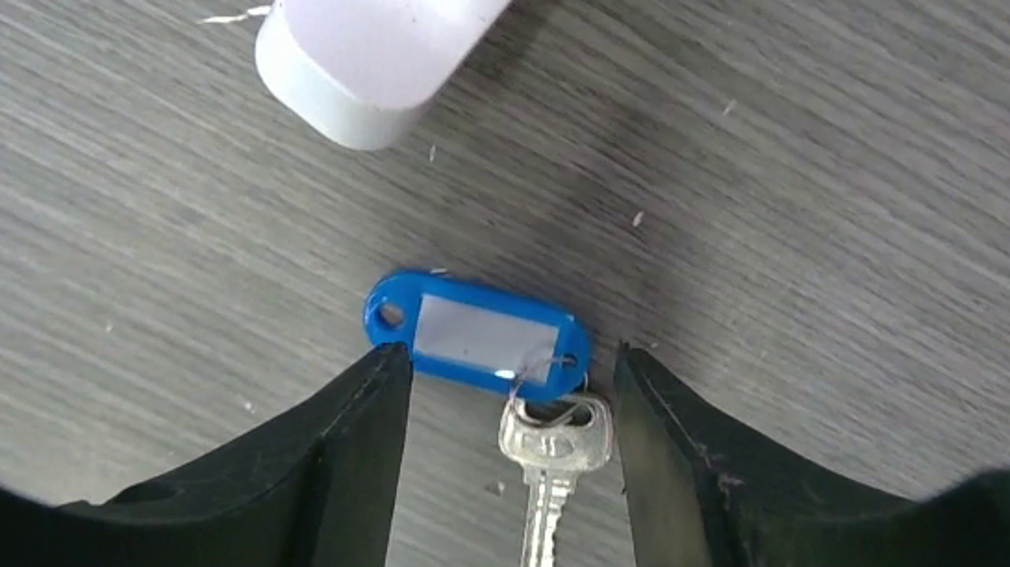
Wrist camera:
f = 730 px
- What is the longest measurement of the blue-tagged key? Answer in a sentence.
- At full length, the blue-tagged key measures close to 4.9 centimetres.
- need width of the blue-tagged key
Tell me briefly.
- The blue-tagged key measures 2.2 centimetres across.
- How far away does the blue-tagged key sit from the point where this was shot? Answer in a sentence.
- The distance between the camera and the blue-tagged key comes out to 15.6 centimetres.
